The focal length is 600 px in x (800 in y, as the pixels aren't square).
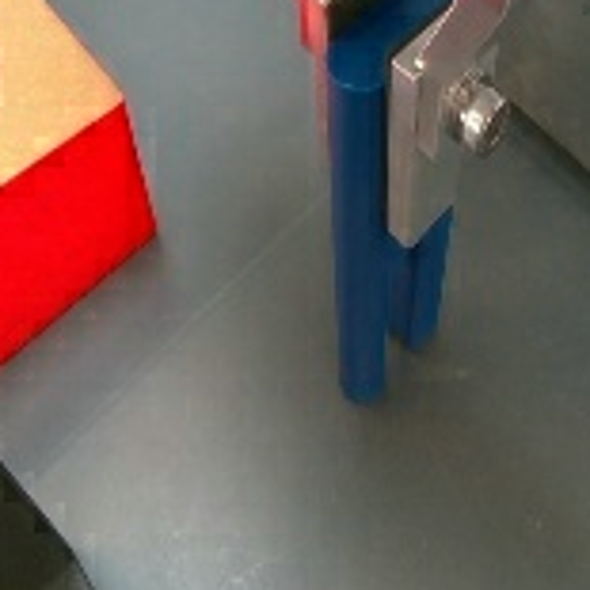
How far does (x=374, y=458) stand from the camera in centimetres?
18.9

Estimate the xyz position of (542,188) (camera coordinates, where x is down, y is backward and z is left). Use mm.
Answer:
(-33, -236, -102)

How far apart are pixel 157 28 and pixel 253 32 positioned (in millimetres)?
45

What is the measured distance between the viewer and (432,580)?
0.17 m

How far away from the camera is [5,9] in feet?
0.69

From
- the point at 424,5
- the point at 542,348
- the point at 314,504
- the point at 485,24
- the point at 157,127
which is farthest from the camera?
the point at 157,127

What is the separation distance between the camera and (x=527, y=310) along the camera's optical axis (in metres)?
0.21

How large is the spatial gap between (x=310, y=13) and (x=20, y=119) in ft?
0.34

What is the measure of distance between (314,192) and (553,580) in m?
0.14

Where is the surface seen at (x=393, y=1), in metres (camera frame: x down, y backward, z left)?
(-0.050, -0.132, -0.022)

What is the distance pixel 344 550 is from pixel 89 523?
7.6 cm

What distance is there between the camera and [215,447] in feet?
0.63

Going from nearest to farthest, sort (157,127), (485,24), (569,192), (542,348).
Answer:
(485,24) < (542,348) < (569,192) < (157,127)

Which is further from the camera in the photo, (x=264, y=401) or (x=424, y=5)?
(x=264, y=401)

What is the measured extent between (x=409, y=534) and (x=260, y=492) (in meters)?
0.05

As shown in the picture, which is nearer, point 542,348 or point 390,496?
point 390,496

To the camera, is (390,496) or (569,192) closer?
(390,496)

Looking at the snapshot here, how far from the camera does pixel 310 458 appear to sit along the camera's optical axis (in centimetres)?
19.0

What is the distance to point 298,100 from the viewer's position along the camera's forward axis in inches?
10.33

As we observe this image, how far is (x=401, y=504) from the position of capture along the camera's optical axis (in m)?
0.18

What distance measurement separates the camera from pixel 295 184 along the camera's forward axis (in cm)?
24.0

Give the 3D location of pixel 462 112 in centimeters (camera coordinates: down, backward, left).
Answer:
(-2.7, -11.2, -3.2)

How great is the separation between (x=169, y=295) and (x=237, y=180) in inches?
1.85
